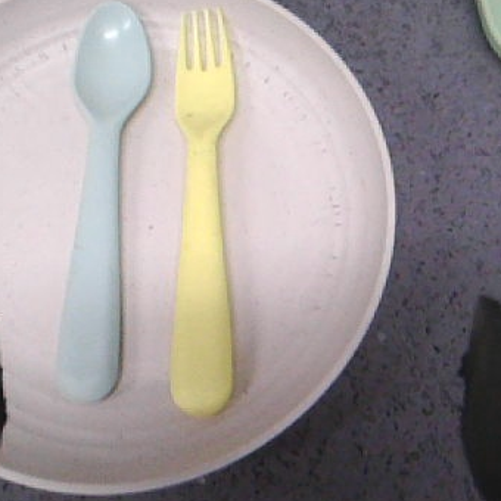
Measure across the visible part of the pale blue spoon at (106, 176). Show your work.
Real span ≈ 16.3 cm
Edges: (92, 399), (117, 2)
Span in pixels = √((117 − 92)² + (399 − 2)²) = 398 px
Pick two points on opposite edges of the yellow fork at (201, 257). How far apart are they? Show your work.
Real span ≈ 16.6 cm
Edges: (200, 416), (203, 11)
Span in pixels = √((203 − 200)² + (416 − 11)²) = 405 px
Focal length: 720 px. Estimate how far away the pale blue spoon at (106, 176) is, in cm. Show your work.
Depth = focal length × real span / span in pixels = 720 × 16.3 / 398 = 29.5 cm
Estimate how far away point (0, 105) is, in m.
0.307
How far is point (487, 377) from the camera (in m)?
0.107
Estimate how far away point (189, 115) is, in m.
0.301
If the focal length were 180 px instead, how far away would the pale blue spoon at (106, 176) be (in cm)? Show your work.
Depth = focal length × real span / span in pixels = 180 × 16.3 / 398 = 7.4 cm
